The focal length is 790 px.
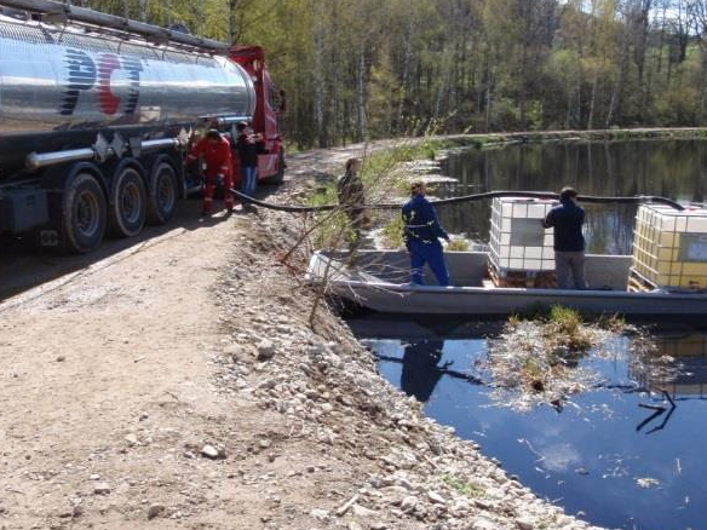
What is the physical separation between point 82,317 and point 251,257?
361 centimetres

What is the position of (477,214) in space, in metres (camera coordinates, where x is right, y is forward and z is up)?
(3.68, 23.58, 1.50)

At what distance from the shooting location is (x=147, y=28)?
1273 cm

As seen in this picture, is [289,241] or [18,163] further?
[289,241]

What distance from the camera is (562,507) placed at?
22.4 feet

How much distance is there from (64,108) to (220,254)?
8.96 feet

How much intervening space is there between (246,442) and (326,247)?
25.8 ft

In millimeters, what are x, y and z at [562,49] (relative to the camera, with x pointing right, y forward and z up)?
(19975, 75913, 20695)

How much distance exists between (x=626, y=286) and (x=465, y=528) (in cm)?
995

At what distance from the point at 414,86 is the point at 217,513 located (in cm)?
5883

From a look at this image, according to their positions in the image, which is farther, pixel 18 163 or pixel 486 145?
pixel 486 145

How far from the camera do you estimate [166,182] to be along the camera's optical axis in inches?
531

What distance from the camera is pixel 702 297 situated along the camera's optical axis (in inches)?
463

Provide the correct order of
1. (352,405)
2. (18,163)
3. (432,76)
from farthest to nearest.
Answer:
(432,76) → (18,163) → (352,405)

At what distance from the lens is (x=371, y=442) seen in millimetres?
6050

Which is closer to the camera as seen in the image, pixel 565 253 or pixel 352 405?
pixel 352 405

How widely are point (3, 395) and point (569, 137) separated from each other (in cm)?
6084

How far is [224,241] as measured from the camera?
11574 mm

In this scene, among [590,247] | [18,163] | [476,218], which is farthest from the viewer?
[476,218]

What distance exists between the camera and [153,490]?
4504 mm

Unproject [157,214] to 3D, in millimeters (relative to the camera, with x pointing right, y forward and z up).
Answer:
(-3229, 12944, 829)

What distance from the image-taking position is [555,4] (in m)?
75.2

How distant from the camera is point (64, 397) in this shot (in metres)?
5.68
